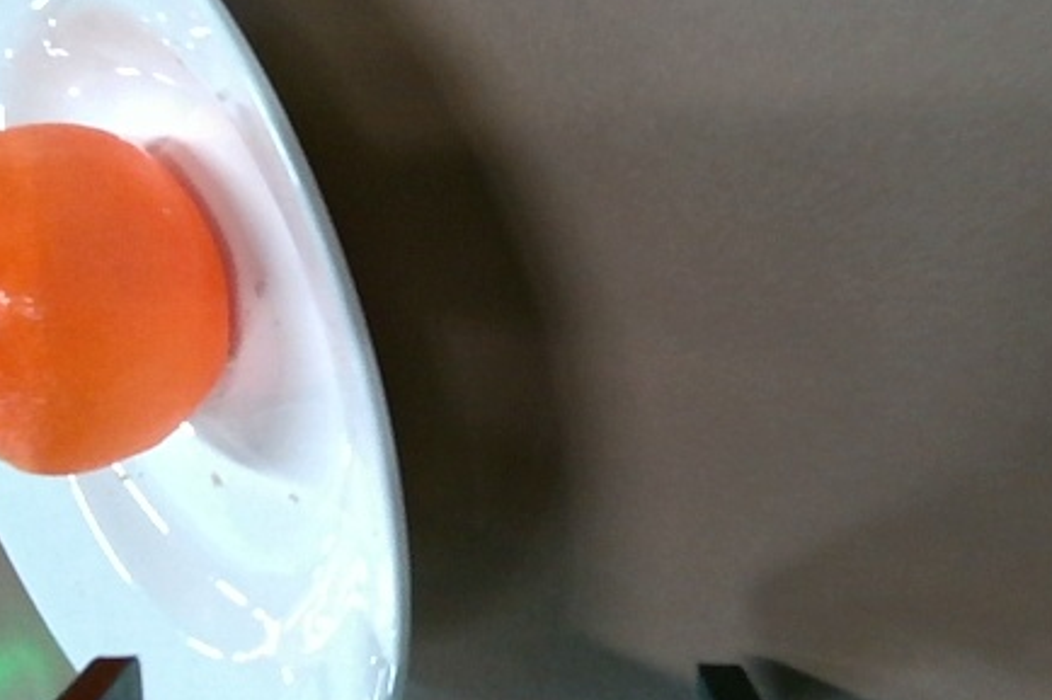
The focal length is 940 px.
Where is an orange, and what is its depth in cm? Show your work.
Pixel: (54, 265)
Edges: (16, 126), (104, 464)
Apparent size = √((104 − 16)² + (464 − 126)²) = 349 px
Actual size ≈ 7.3 cm
Depth = focal length × actual size / apparent size = 940 × 7.3 / 349 = 19.7 cm
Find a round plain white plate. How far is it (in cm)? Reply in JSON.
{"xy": [231, 555], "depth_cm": 24.8}
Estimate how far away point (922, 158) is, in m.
0.111
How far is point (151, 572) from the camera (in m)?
0.275
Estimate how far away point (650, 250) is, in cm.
14.0
